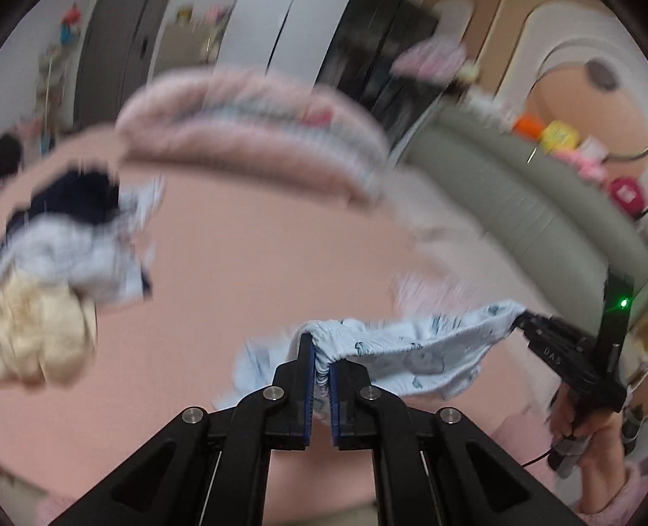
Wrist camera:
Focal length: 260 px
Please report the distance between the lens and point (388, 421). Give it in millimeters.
61mm

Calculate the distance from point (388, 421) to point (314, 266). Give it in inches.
19.8in

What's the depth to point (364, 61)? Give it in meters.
1.572m

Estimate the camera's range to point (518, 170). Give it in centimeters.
85.4cm

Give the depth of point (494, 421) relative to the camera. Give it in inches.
14.6in

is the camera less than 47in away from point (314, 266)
yes

